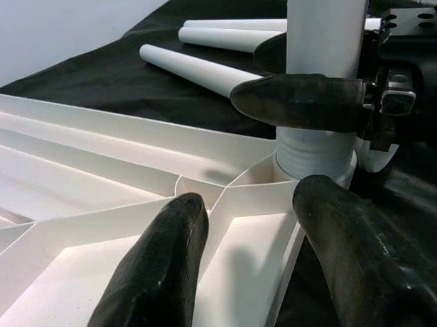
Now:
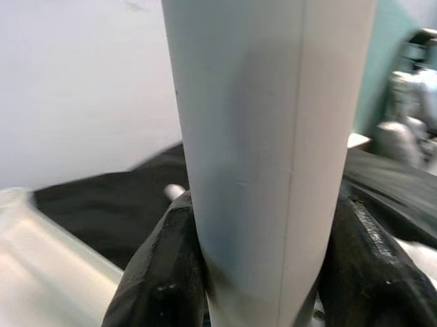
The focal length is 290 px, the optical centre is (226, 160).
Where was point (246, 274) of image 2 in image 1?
moved
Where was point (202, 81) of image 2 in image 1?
moved
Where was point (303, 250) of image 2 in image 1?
moved
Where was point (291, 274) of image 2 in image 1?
moved
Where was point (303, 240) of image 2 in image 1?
moved
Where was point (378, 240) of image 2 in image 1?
on the gripper
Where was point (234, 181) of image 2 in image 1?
moved
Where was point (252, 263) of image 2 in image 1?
moved
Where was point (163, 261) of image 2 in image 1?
on the gripper
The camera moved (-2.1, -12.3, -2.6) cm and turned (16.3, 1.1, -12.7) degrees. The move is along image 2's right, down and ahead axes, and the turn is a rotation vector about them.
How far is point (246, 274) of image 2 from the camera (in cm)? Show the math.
Same point in image 1: it moved, so can't triangulate
Estimated depth ~ 6.3 cm
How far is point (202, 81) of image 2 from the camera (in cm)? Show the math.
Same point in image 1: it moved, so can't triangulate
Estimated depth ~ 5.3 cm
